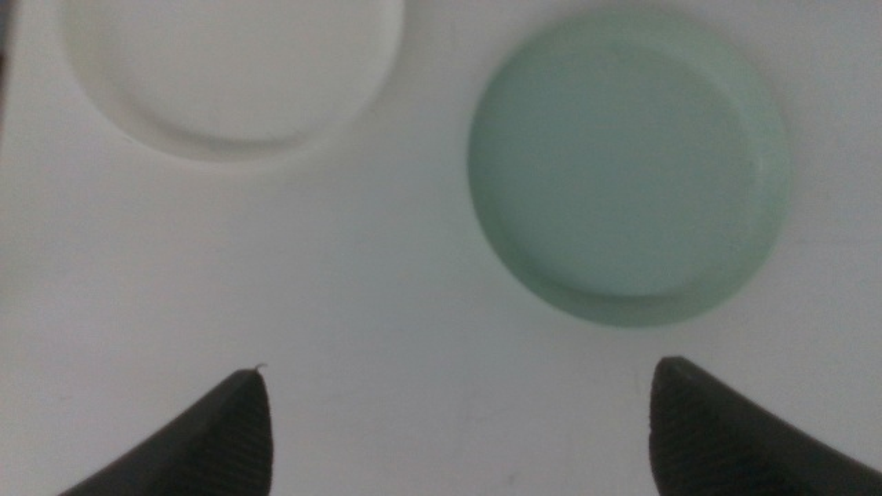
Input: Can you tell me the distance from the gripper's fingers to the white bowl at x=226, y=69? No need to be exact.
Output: 30 centimeters
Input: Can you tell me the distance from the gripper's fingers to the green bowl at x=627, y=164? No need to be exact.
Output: 28 centimeters
